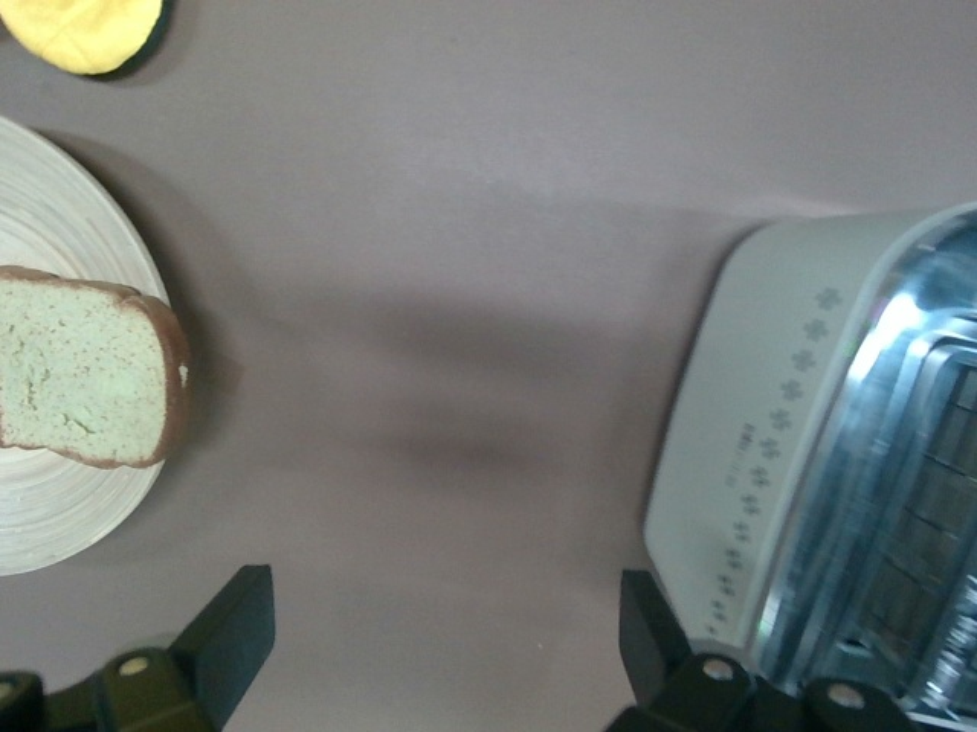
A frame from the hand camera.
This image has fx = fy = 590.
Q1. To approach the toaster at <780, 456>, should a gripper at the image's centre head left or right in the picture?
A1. Right

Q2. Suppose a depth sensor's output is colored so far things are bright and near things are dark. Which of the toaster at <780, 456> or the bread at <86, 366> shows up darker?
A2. The toaster

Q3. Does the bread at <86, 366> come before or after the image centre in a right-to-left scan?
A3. After

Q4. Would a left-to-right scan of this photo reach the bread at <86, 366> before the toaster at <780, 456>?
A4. Yes

